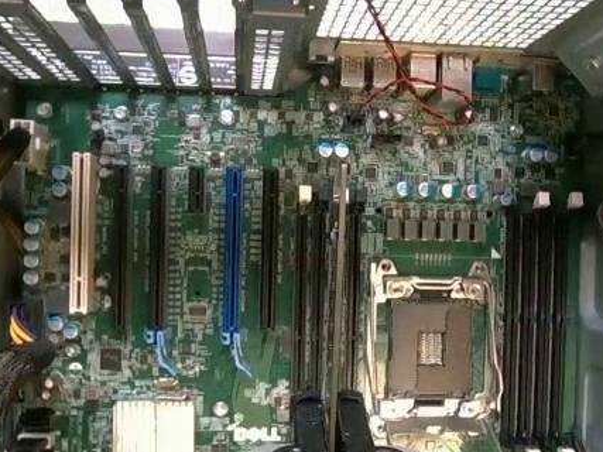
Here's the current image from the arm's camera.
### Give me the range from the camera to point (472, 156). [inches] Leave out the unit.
13.1

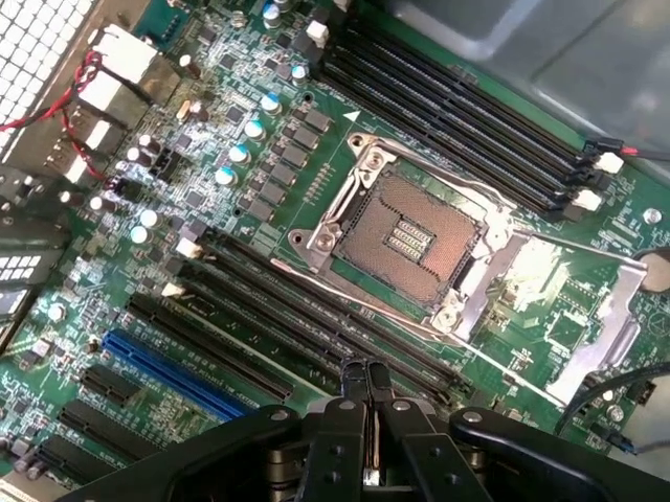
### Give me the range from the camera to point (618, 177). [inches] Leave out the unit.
8.1

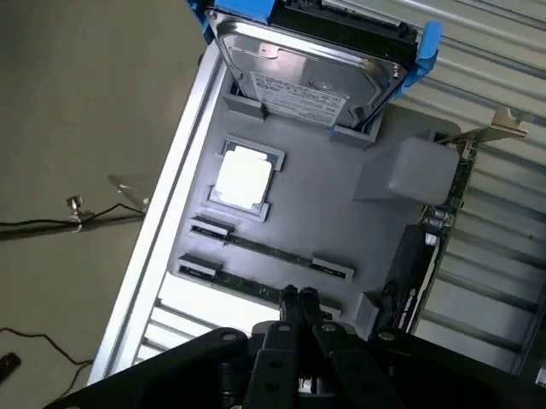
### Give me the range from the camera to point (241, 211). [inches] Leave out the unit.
11.6

